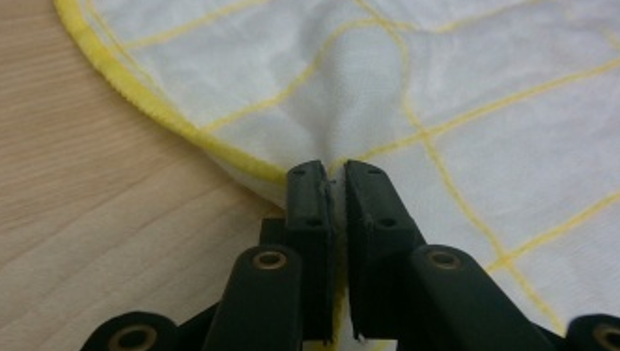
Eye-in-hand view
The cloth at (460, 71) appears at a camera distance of 15.9 cm.
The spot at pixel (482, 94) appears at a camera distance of 15.5 cm.
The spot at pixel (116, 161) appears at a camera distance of 12.2 cm.
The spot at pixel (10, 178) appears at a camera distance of 11.5 cm.
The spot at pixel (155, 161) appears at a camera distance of 12.4 cm.
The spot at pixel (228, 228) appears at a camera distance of 11.6 cm.
